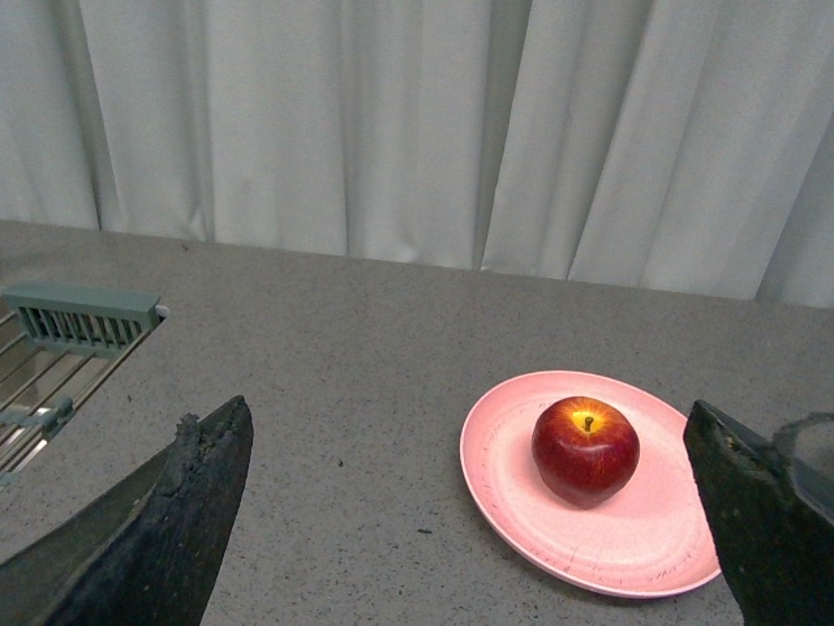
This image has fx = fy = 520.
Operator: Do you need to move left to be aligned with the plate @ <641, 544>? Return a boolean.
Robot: false
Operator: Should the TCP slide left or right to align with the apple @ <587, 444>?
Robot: right
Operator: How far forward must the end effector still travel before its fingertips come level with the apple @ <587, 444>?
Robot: 21.0 centimeters
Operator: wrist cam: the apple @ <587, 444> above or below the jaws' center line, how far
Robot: down: 20.6 centimeters
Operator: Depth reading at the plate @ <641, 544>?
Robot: 39.6 centimeters
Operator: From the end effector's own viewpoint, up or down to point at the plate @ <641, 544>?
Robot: down
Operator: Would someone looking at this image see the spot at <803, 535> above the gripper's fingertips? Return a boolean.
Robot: false
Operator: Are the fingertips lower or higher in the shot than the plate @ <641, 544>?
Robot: higher
